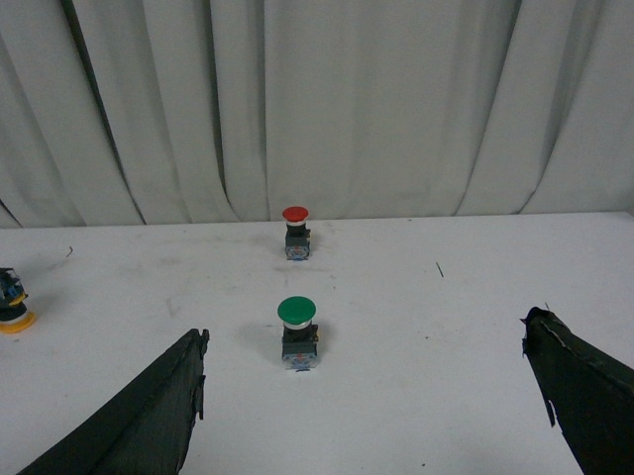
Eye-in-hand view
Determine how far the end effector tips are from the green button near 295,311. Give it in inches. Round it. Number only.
11
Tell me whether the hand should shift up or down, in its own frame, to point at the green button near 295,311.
down
